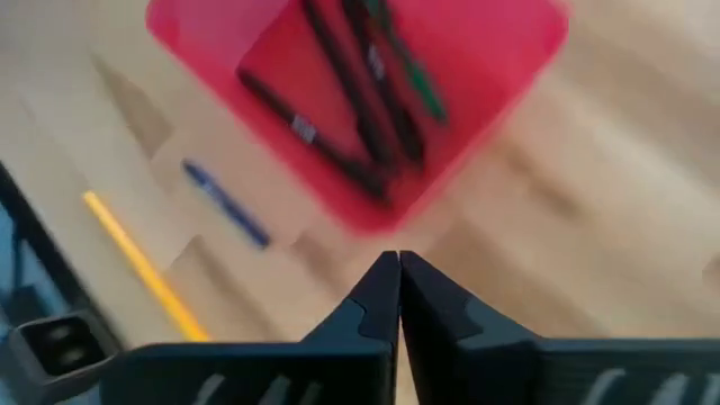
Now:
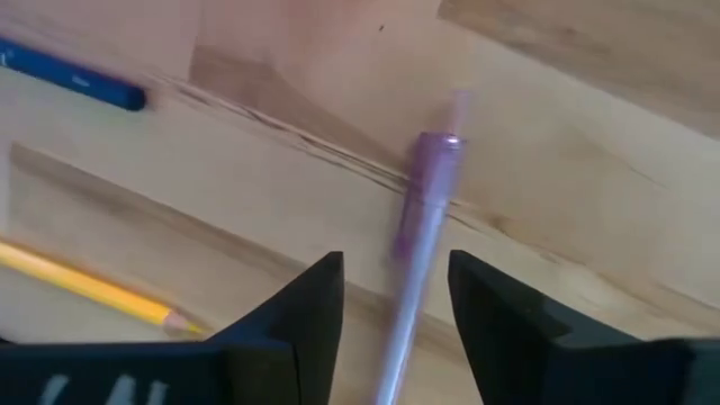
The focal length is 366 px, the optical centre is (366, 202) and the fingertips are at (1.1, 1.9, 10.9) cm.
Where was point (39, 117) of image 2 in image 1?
[218, 230]
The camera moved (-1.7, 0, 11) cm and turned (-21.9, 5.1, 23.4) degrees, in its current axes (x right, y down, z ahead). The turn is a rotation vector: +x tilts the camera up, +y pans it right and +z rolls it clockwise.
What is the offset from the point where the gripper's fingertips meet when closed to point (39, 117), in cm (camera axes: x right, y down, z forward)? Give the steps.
Same point in image 1: (218, 230)
Lens distortion: small
Corrected for the turn = (218, 230) rotated by (21.9, -5.1, -23.4) degrees = (173, 157)
Disparity in x = 173 - 39 = 134 px
Pixels from centre = 173 - 366 = -193 px
Depth = (focal length · move right - pixels from centre · move ahead) / disparity = (366 · (-1.7) - (-193) · 11) / 134 = (-622.2 - (-2123)) / 134 = 1500.8 / 134 = 11.2 cm
Right of the camera ≈ -10.2 cm
Down from the camera ≈ -2.6 cm
From the fingertips = (right, down, depth) - fingertips = (-10.2, -2.6, 11.2) - (1.1, 1.9, 10.9) = (-11.3, -4.5, 0.3) cm
Between the fingers? no
